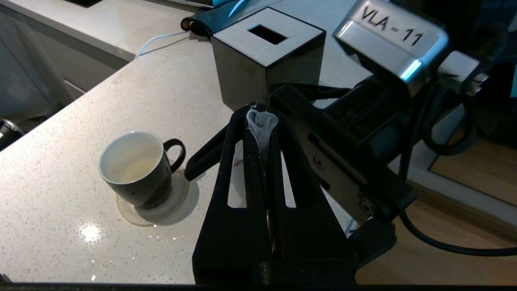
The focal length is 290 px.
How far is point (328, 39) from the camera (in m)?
0.660
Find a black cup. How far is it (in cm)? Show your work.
Position in the image: (135, 169)
Edge pixels: (104, 151), (170, 179)
Apparent span = sqrt((170 - 104)^2 + (179 - 151)^2) = 72 px
Actual span ≈ 9.9 cm
Depth = focal length * actual span / apparent span = 290 * 9.9 / 72 = 39.9 cm
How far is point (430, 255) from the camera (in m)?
1.112
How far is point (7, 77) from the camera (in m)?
1.354
